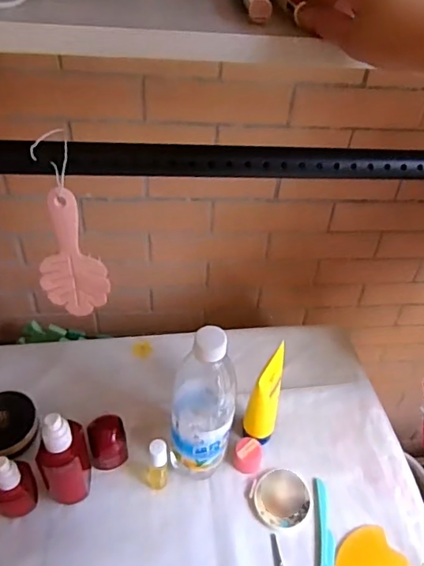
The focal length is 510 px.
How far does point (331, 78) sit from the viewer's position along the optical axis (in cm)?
69.3

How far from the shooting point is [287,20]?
36.4 centimetres

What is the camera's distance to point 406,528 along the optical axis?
1.961ft

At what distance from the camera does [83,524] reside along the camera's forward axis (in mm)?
598

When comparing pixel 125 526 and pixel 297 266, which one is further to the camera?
pixel 297 266

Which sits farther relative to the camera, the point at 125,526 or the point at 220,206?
the point at 220,206

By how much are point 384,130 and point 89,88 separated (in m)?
0.435

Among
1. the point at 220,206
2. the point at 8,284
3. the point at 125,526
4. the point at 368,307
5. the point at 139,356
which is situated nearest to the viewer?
the point at 125,526

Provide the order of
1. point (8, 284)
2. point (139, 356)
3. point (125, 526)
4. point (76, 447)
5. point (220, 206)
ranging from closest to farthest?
point (76, 447)
point (125, 526)
point (139, 356)
point (220, 206)
point (8, 284)

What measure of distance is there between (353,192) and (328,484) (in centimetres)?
46.3

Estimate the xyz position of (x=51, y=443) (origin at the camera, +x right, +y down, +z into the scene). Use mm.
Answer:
(-153, 152, 516)

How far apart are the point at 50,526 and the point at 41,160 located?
40.0 cm

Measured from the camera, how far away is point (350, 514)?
62.0cm

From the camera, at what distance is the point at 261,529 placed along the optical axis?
23.42 inches

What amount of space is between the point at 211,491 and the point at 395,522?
0.218 m

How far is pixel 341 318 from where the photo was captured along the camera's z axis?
1.081 meters

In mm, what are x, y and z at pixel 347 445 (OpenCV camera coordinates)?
(178, 209, 673)

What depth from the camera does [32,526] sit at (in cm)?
59.8

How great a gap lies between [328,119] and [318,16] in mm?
427

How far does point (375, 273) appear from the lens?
999 millimetres

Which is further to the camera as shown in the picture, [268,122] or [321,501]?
[268,122]

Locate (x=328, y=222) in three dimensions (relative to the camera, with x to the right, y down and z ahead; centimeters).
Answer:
(20.7, -10.9, 88.7)

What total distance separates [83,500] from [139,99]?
510mm
